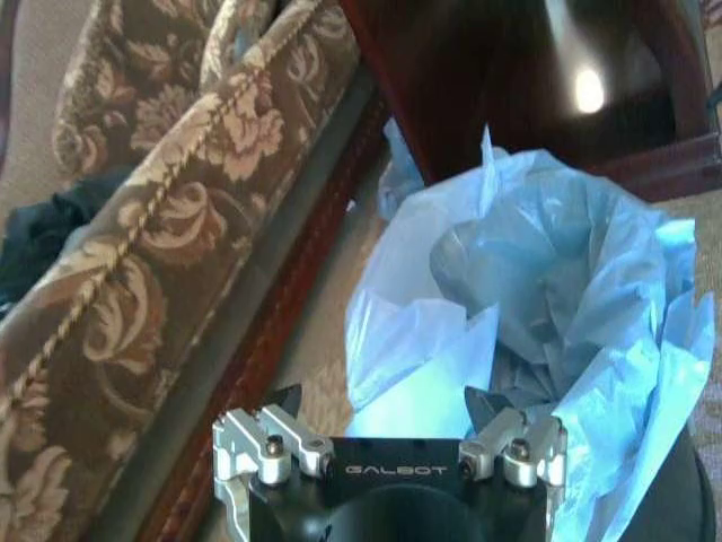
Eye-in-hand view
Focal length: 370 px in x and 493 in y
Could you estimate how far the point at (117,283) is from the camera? About 57.7 cm.
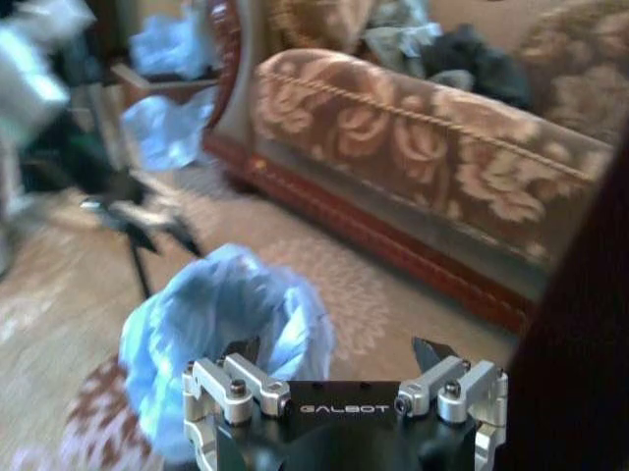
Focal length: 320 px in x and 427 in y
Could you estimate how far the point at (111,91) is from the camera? About 169.4 cm.
